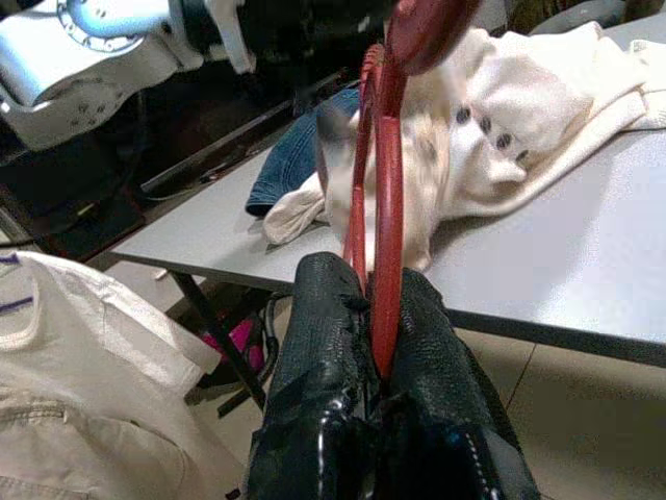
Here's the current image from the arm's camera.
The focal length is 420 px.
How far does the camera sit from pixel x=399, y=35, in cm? Estimated at 6.1 centimeters.
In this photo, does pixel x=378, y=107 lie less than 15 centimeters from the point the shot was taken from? yes
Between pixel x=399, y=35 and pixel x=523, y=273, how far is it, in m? I get 0.237 meters.
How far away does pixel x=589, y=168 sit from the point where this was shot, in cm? It's about 33.6 centimeters away.
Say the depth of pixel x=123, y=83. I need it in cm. 26.5 centimeters from the camera.
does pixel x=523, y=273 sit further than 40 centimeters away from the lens no
